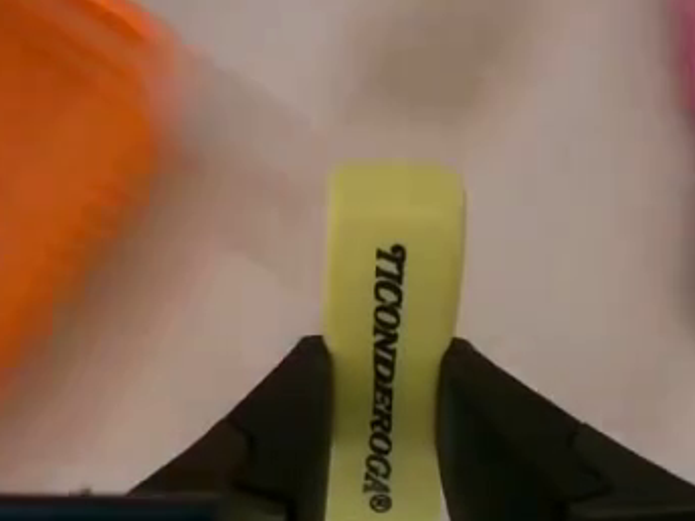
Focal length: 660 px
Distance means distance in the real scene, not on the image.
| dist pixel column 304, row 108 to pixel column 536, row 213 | 7.7 centimetres. |
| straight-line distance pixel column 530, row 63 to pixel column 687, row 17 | 5.2 centimetres. |
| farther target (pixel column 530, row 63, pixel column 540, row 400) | Pixel column 530, row 63. |
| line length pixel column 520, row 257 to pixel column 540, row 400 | 11.7 centimetres. |
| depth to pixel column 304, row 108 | 20.1 centimetres. |
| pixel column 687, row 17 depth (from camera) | 20.7 centimetres. |
